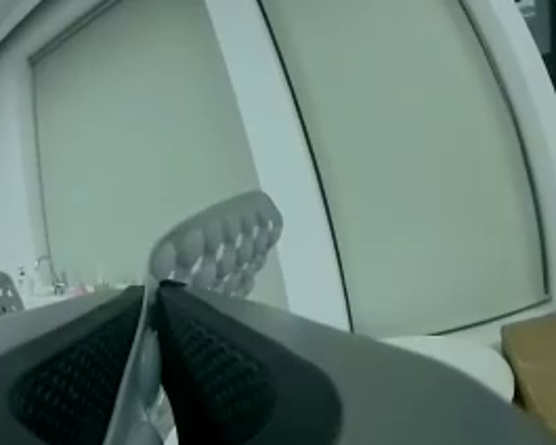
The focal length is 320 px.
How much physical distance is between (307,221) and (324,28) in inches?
33.86

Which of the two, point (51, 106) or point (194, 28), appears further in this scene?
point (51, 106)

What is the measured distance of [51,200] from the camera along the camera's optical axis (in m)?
1.854

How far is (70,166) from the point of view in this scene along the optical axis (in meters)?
1.770

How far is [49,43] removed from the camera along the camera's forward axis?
1650 mm

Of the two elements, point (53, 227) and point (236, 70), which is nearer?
point (236, 70)

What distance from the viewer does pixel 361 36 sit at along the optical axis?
4.265 ft

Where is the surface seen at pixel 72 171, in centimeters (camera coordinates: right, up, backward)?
(-131.7, 27.7, -176.7)

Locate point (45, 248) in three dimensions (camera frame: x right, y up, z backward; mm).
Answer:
(-1556, -281, -1860)

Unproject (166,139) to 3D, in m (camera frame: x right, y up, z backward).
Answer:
(-0.577, 0.427, -1.583)

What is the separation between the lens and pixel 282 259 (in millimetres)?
1395

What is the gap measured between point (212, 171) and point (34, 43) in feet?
5.623

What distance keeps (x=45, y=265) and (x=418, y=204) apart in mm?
2194

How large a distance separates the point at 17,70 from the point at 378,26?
7.934 ft

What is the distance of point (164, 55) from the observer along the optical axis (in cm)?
150.2

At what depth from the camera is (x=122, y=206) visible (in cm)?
171.0

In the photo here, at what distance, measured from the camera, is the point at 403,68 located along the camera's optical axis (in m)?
1.293

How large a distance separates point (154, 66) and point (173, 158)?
0.554m

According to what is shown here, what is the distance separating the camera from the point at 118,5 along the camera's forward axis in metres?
1.506

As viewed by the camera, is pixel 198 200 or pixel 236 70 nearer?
pixel 236 70

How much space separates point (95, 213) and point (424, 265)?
1757mm
